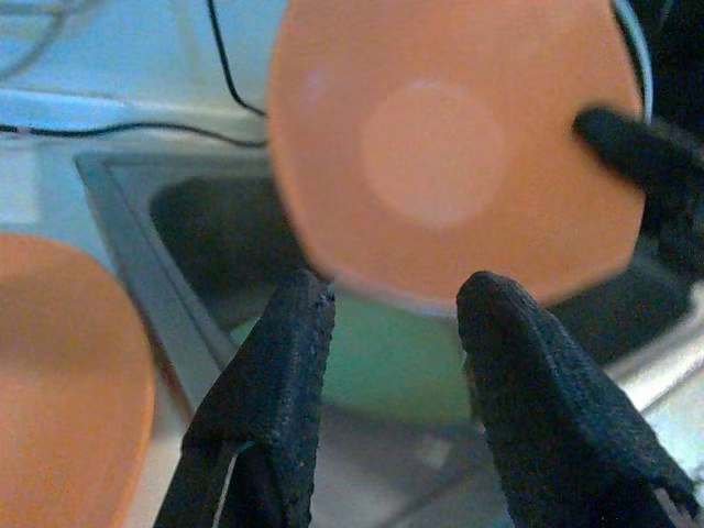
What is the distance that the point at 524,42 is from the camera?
9.35 inches

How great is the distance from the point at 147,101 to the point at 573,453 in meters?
0.525

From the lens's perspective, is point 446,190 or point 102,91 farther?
point 102,91

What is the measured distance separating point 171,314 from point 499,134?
202 mm

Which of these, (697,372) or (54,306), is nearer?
(54,306)

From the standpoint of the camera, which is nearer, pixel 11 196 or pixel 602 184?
pixel 602 184

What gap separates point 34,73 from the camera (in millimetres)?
405

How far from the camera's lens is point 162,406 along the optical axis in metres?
0.180

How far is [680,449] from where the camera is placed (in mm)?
238

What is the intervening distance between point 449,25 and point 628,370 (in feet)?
0.784

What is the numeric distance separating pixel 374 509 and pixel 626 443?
0.394 ft

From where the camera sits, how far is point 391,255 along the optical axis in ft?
0.666

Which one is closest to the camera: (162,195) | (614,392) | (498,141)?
(614,392)

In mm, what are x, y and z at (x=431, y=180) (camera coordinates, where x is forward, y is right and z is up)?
(232, 41, 48)

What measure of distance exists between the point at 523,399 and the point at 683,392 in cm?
29.0

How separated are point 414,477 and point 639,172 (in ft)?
0.587

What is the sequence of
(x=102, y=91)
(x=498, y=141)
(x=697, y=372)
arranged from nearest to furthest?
(x=498, y=141) < (x=697, y=372) < (x=102, y=91)

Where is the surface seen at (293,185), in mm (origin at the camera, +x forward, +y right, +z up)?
(195, -27, 38)

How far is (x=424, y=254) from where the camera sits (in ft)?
0.688

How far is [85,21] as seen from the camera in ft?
1.317

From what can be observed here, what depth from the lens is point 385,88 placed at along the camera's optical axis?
229mm

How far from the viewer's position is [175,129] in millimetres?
490

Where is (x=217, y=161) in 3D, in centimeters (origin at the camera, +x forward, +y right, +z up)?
(46.6, -14.5, 11.7)
